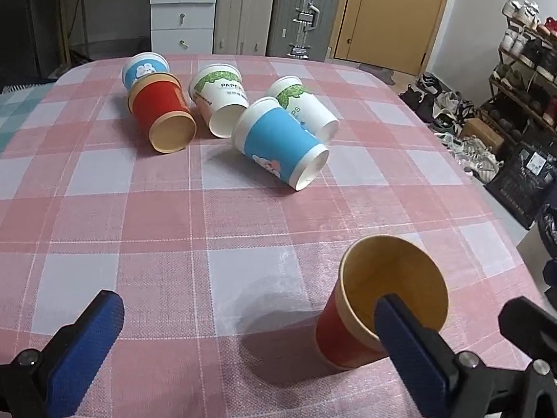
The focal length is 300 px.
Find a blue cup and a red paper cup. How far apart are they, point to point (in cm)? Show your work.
Blue cup: pixel (268, 135), depth ≈ 28.7 cm
Red paper cup: pixel (157, 102), depth ≈ 30.9 cm
Difference across the image ≈ 12.9 cm
Depth difference = 30.9 - 28.7 = 2.2 cm
Straight-line distance = √(difference across the image² + depth difference²) = √(12.9² + 2.2²) = 13.1 cm
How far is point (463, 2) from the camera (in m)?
1.567
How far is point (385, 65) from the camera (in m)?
2.147
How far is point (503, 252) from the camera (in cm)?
28.2
